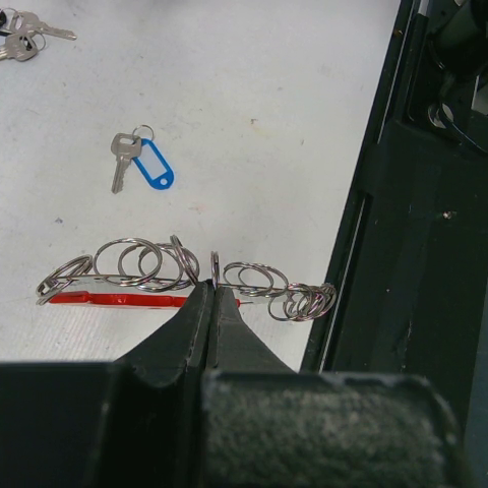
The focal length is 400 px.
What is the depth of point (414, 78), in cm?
40.9
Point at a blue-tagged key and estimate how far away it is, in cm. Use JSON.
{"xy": [153, 165], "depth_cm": 33.5}
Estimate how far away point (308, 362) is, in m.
0.331
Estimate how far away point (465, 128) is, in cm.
41.0
